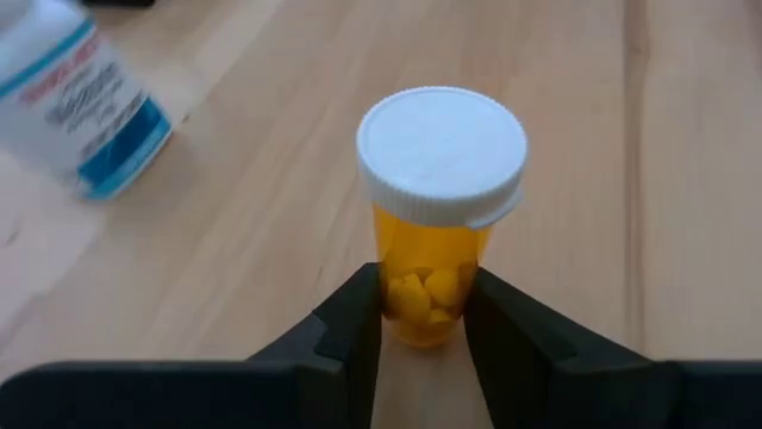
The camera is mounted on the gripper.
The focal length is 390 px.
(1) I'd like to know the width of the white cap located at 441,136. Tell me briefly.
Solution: My estimate is 2.4 cm.
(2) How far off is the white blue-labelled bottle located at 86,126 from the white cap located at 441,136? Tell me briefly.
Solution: The distance is about 14.9 cm.
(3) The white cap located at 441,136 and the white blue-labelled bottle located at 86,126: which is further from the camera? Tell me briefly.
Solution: The farther one is the white blue-labelled bottle.
